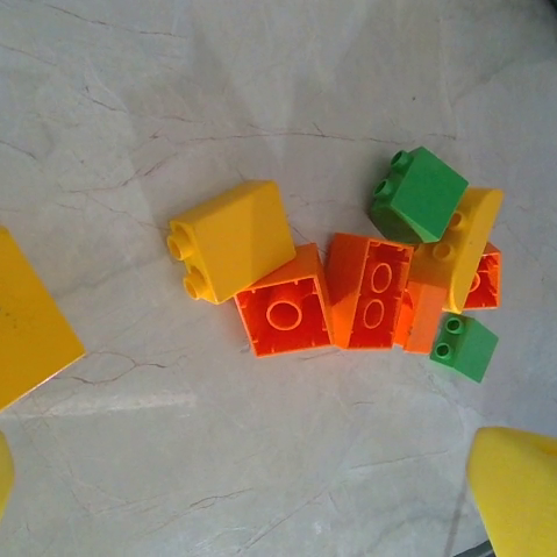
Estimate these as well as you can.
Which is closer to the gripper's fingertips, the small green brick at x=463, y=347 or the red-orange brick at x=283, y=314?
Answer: the red-orange brick
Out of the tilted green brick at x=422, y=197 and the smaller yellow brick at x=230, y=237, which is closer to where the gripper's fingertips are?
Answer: the smaller yellow brick
